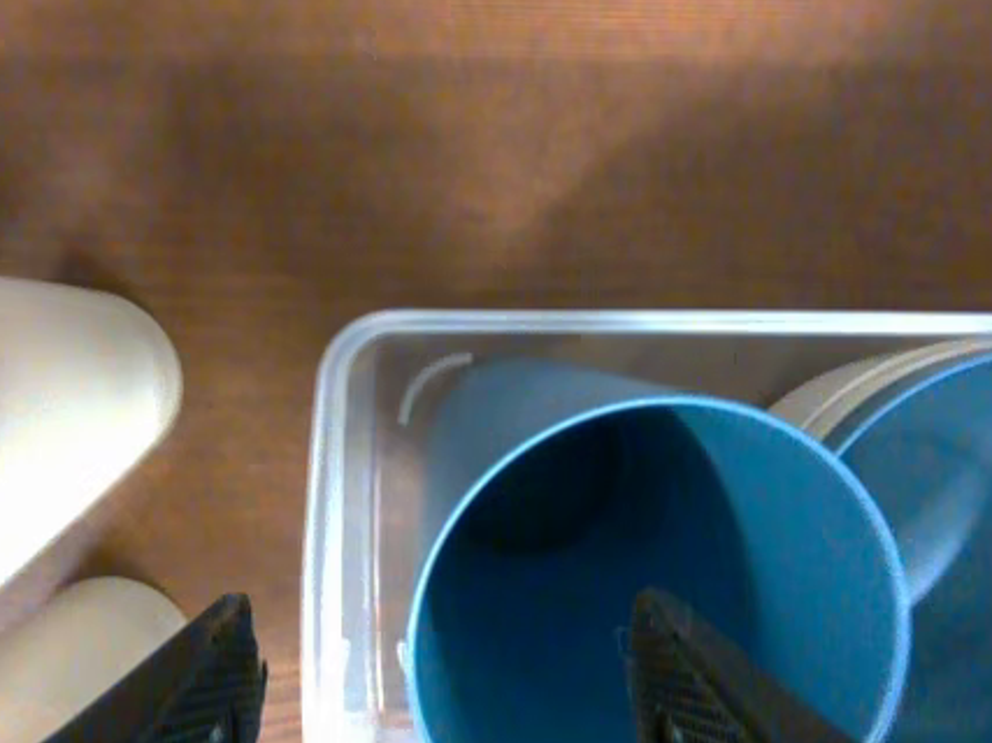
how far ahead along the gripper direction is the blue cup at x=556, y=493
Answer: 0.162 m
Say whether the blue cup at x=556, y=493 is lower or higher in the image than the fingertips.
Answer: higher
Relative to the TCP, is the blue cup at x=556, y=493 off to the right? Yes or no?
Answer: yes
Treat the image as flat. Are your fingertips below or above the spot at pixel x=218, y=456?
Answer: below
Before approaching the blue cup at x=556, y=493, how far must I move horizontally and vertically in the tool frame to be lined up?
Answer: 0.039 m right / 0.096 m down
